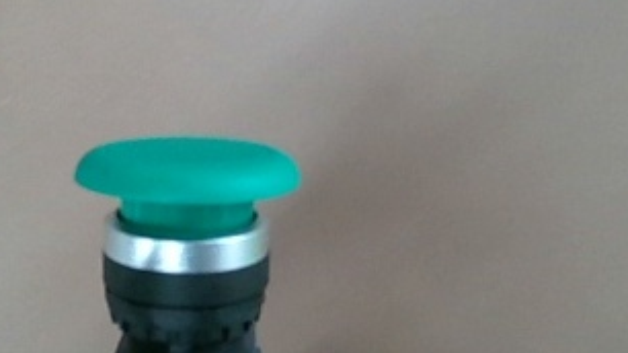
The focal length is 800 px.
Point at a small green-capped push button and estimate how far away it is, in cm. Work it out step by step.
Location: (183, 187)
Opposite edges: (85, 188), (296, 188)
Span in pixels = 296 - 85 = 211 px
Physical span ≈ 3.6 cm
Depth = focal length · physical span / span in pixels = 800 · 3.6 / 211 = 13.6 cm
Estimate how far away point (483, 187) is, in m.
0.444
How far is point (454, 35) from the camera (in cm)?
42.9
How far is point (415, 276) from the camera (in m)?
0.460
